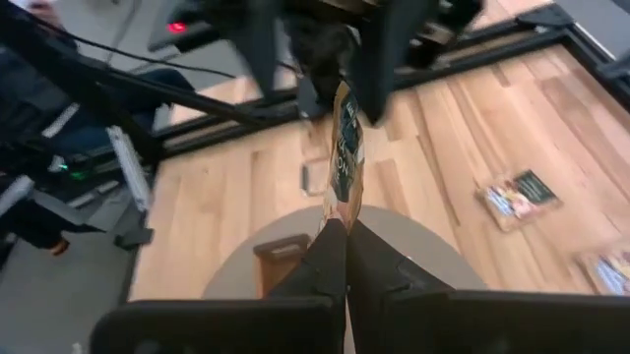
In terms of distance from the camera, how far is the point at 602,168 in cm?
37.6

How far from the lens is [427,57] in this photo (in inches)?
8.51

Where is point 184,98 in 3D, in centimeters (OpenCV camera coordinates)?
(-20.8, -13.1, 51.6)

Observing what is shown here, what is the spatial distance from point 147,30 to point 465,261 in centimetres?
369.2

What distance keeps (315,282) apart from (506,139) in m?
0.46

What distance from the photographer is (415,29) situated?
0.17m

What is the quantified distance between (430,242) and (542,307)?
379 mm

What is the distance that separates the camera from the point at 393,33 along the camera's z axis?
0.16 metres

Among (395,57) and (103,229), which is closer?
(395,57)

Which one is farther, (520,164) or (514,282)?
(520,164)

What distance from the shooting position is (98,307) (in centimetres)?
139.7

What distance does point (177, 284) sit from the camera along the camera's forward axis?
46.6 centimetres

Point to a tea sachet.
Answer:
(342,162)

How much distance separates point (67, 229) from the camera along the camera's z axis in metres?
1.33

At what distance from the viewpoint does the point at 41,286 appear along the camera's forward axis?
1.57 m

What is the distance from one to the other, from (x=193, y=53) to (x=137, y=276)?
56.8cm

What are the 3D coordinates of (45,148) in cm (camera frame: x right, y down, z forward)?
(-53.5, -6.0, 63.3)

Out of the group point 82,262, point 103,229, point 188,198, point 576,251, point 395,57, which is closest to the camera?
point 395,57
